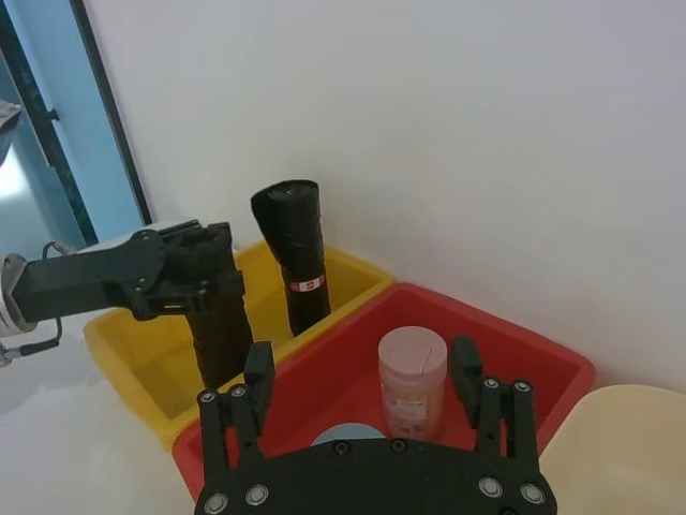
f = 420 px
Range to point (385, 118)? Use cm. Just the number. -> 35.2
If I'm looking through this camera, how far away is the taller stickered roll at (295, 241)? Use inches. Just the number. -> 14.6
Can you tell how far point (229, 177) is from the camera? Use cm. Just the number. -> 57.8
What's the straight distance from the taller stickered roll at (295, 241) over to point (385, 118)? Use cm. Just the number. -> 12.9
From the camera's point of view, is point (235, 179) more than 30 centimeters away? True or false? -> True
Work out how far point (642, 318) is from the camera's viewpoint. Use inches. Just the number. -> 10.6
